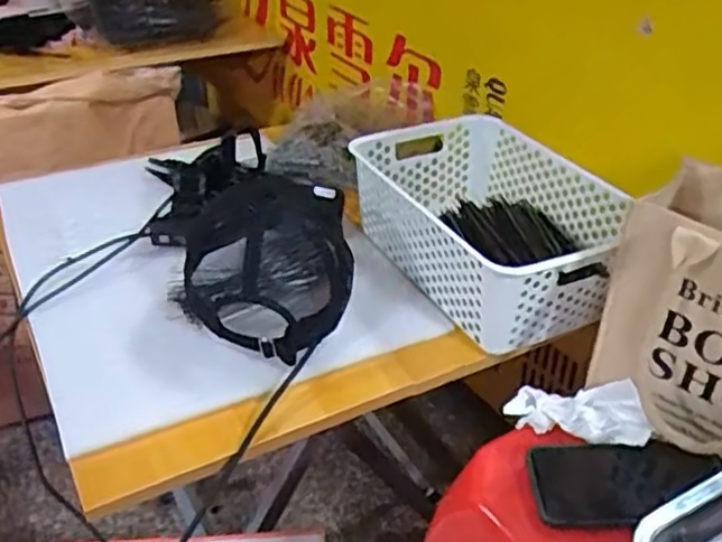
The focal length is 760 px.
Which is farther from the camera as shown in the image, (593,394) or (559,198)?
(559,198)

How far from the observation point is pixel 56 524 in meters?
1.147

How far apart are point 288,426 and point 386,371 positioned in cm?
10.9

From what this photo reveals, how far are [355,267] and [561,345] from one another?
0.509 m

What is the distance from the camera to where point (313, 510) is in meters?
1.185

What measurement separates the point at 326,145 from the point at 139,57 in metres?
0.465

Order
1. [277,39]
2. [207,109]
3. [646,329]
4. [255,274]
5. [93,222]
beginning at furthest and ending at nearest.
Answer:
1. [207,109]
2. [277,39]
3. [93,222]
4. [255,274]
5. [646,329]

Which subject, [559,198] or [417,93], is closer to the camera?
[559,198]

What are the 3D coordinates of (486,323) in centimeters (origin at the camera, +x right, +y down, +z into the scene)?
(11.8, 4.9, 71.8)

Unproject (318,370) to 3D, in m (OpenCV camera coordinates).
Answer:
(-0.039, 0.092, 0.706)

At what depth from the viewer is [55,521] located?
1.148 meters

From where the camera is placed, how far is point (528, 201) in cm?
89.3

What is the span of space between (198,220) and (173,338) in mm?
151

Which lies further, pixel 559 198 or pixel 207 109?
pixel 207 109

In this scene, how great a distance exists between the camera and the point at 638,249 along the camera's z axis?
2.053 ft

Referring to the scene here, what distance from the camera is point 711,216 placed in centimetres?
67.1

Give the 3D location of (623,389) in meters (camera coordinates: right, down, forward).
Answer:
(0.243, 0.109, 0.702)

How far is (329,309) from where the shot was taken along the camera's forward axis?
0.719m

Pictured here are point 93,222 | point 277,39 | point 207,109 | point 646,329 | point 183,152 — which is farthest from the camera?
point 207,109

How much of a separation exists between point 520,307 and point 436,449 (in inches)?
27.79

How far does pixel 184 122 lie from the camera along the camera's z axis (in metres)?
2.037

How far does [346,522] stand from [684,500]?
2.452ft

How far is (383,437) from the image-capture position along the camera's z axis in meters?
1.279
